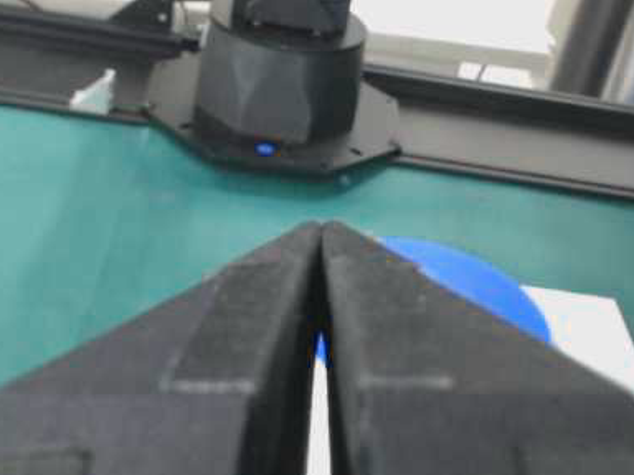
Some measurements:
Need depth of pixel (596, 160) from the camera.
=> Approximately 86.4 cm
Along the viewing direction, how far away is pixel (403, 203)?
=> Approximately 75.1 cm
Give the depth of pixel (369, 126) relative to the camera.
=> Approximately 80.0 cm
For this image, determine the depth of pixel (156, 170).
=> Approximately 73.0 cm
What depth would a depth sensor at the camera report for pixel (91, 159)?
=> Approximately 72.8 cm
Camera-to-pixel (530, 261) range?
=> Approximately 71.6 cm
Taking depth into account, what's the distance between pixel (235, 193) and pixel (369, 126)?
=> Approximately 13.3 cm
